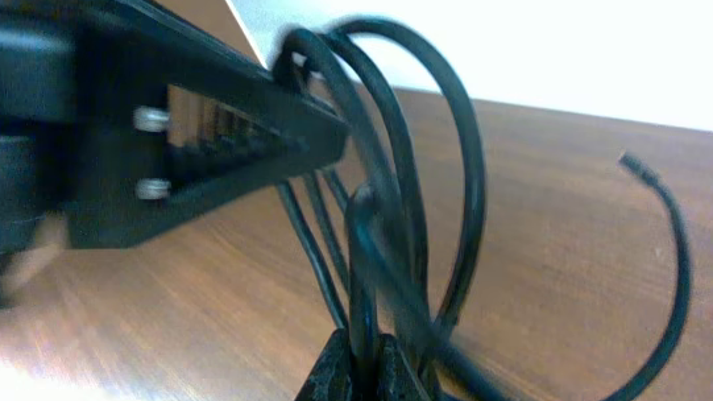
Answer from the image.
Prompt: closest to cam between the spot at pixel 494,140 and the spot at pixel 653,246? Use a full sentence.
Response: Between the spot at pixel 494,140 and the spot at pixel 653,246, the one more in the foreground is the spot at pixel 653,246.

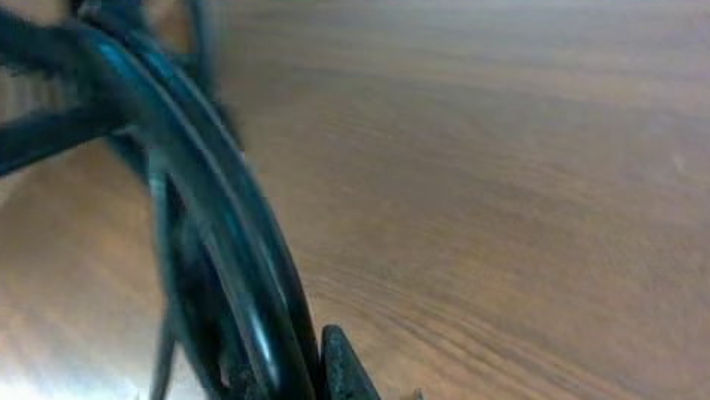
Prompt: closest to cam between the spot at pixel 96,185 and the spot at pixel 569,193? Use a full sentence.
Response: Between the spot at pixel 96,185 and the spot at pixel 569,193, the one more in the foreground is the spot at pixel 569,193.

